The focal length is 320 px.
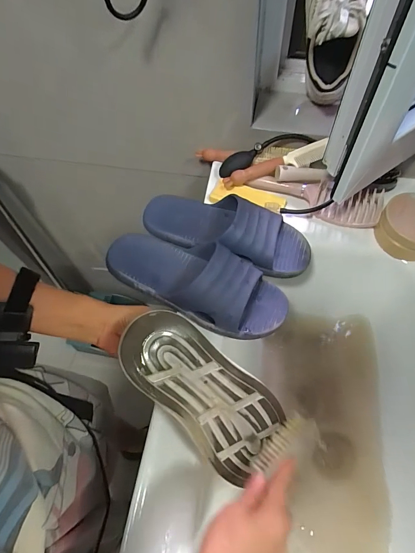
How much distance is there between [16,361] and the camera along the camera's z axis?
362mm

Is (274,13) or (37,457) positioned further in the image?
(274,13)

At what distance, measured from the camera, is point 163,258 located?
0.504 meters

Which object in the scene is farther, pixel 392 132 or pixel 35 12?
pixel 35 12

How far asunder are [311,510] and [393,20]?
613 mm

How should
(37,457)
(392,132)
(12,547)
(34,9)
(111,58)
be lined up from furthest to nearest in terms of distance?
(111,58) > (34,9) > (392,132) > (37,457) > (12,547)

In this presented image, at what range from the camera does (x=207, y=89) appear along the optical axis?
64.3cm

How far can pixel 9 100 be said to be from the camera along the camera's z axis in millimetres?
714

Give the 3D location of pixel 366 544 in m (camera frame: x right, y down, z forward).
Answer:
(0.220, 0.369, 0.413)

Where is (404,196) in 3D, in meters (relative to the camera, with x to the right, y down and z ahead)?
(0.333, -0.135, 0.518)

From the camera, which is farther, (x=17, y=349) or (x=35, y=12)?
(x=35, y=12)

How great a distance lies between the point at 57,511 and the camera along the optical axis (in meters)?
0.363

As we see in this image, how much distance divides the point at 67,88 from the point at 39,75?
0.052 m

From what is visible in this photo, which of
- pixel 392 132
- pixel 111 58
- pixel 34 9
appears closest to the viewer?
pixel 392 132

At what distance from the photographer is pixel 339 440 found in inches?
19.31

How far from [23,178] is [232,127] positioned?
573mm

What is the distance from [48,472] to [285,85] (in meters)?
0.735

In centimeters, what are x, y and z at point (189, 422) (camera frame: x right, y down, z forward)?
(-1.9, 15.8, 33.9)

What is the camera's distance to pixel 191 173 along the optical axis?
0.722m

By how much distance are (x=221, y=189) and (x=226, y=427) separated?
0.412 metres

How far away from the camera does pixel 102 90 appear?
2.291 ft

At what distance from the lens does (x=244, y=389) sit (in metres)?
0.365

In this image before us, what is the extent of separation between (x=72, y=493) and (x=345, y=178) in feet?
1.844
